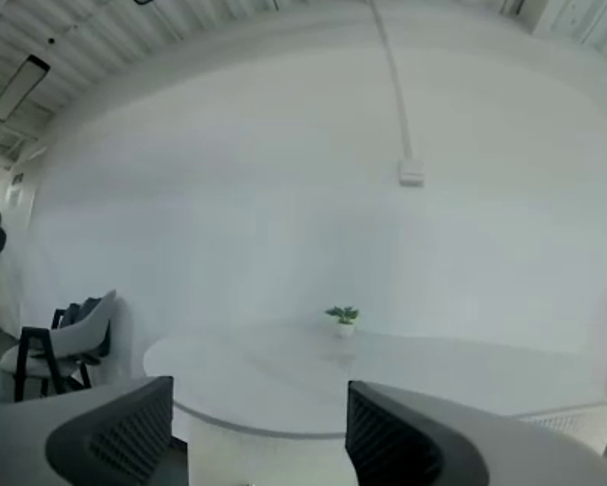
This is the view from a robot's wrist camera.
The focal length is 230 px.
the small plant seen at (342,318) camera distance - 68.9 centimeters.
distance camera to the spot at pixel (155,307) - 91.7 centimeters.
